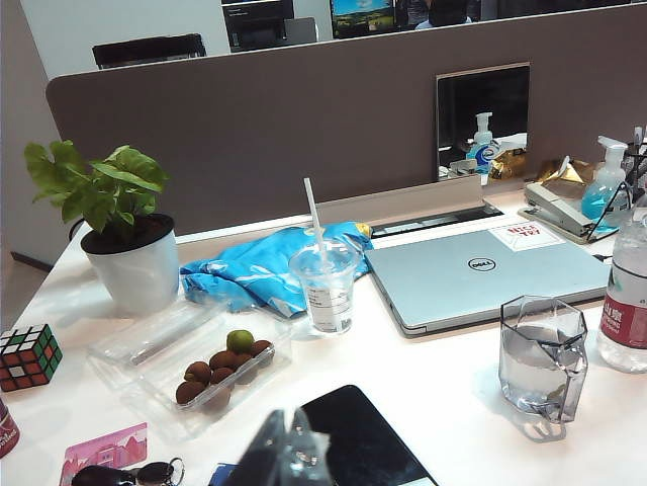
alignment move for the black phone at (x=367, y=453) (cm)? Roughly 4.1cm right and 31.6cm down.
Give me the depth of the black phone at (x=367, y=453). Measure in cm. Somewhere near 44.8cm.
